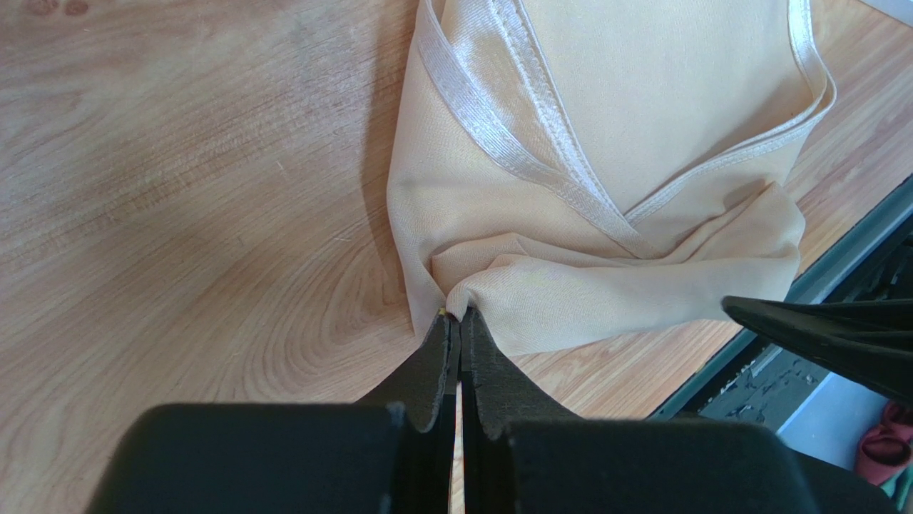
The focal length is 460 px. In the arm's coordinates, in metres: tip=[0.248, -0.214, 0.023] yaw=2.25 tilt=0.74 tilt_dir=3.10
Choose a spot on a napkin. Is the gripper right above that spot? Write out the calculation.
Napkin: at (600, 128)
Spot straight below the gripper: (435, 300)
Error right in the image ~ 0.073 m
Error up in the image ~ 0.057 m
Image right, in the arm's axes = (cos(yaw), sin(yaw)) = (cos(2.25), sin(2.25)) = (-0.628, 0.778)
Image up, in the arm's axes = (-sin(yaw), cos(yaw)) = (-0.778, -0.628)
Move = error right * image right + error up * image up = 0.073 * (-0.628, 0.778) + 0.057 * (-0.778, -0.628) = (-0.090, 0.021) m
Target = tip + move = (0.248, -0.214) + (-0.090, 0.021) = (0.158, -0.193) m
Length of the move = sqrt((-0.090)**2 + 0.021**2) = 0.092 m
Lined up (within 0.02 m)? 0.092 >= 0.02, so no
